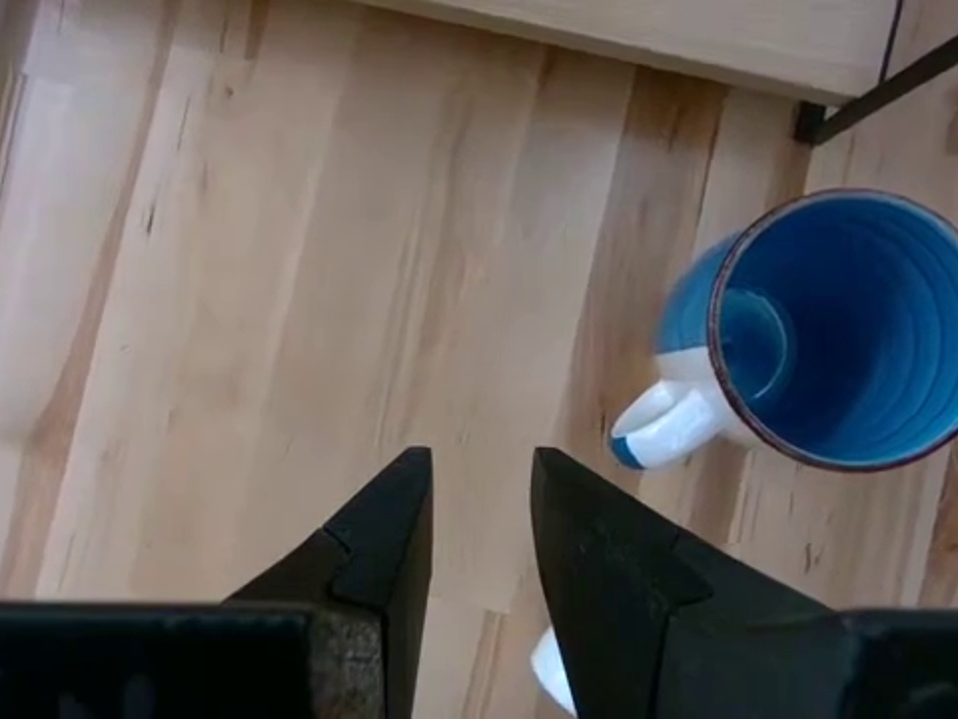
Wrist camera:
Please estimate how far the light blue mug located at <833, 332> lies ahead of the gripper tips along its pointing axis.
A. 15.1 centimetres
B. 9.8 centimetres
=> A. 15.1 centimetres
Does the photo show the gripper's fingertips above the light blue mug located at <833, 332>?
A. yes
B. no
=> B. no
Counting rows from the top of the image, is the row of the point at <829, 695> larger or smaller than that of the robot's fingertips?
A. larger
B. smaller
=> A. larger
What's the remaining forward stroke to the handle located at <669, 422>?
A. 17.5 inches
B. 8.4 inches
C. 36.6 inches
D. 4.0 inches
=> D. 4.0 inches
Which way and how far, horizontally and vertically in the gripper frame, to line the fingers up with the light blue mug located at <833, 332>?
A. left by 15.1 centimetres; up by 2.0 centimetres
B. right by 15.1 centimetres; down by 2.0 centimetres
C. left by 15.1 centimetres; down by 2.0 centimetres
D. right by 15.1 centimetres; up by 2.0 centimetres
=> B. right by 15.1 centimetres; down by 2.0 centimetres
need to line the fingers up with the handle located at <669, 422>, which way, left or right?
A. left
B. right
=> B. right
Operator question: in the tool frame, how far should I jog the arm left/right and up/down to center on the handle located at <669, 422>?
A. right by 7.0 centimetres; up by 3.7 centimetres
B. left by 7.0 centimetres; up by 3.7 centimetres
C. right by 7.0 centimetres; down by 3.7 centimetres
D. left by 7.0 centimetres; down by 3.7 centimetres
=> C. right by 7.0 centimetres; down by 3.7 centimetres
